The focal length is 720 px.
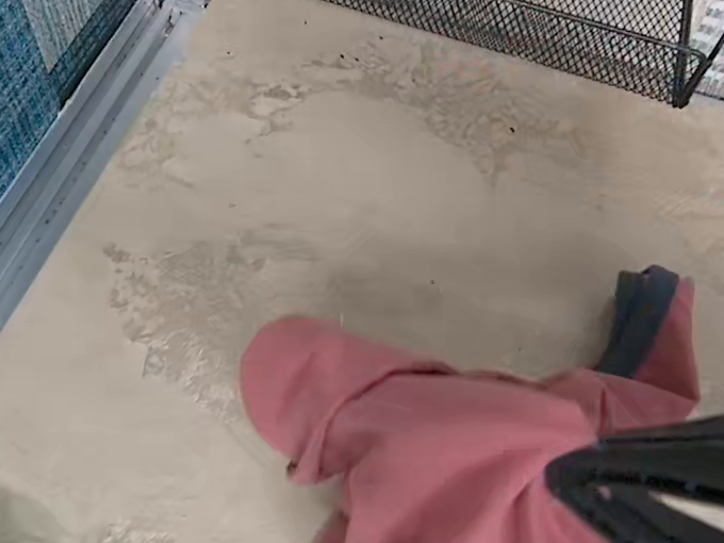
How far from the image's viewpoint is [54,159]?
52.8cm

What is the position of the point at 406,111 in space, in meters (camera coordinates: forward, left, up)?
(0.527, -0.032, 0.113)

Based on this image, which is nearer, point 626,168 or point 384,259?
point 384,259

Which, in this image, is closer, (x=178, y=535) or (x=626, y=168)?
(x=178, y=535)

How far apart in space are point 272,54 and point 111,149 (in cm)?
13.9

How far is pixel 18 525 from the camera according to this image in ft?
1.23

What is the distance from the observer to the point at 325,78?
1.765 feet

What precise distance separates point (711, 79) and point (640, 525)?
0.46 m

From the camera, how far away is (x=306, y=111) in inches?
20.51

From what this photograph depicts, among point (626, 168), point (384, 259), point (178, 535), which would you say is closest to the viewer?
point (178, 535)

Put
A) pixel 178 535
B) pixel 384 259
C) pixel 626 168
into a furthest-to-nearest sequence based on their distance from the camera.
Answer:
pixel 626 168 → pixel 384 259 → pixel 178 535

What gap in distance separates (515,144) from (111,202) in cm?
28.4

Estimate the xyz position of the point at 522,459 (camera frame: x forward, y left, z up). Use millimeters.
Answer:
(304, -67, -73)

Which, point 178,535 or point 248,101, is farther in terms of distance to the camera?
point 248,101

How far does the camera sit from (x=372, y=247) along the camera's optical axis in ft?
1.53

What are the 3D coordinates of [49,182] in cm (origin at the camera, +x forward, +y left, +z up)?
(51.4, 22.3, 6.1)

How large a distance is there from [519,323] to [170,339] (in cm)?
21.2

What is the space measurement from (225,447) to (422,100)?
277 millimetres

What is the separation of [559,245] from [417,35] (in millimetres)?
204

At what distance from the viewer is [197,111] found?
0.51m

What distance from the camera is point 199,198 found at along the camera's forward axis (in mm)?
477

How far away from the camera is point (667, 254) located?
0.48 m

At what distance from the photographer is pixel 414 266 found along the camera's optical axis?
18.20 inches
